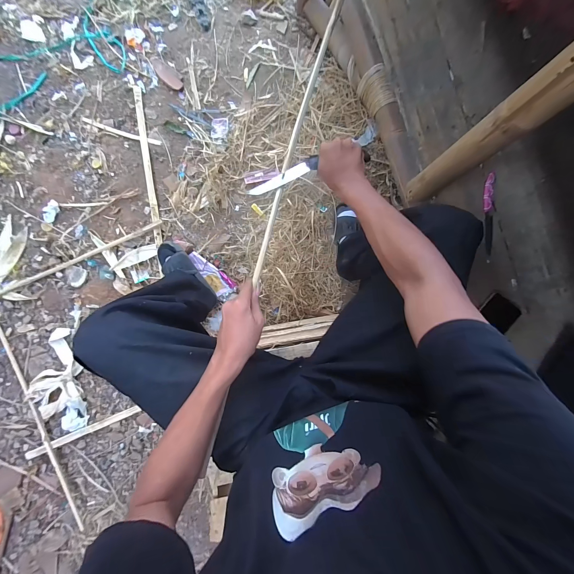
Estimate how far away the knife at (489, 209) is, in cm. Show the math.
Opposite edges: (490, 173), (487, 256)
Real span across the view ≈ 20.2 cm
Span in the image = √((490 − 487)² + (256 − 173)²) = 83 px
Focal length ≈ 250 px
Distance = focal length × real span / span in the image = 250 × 20.2 / 83 = 60.8 cm
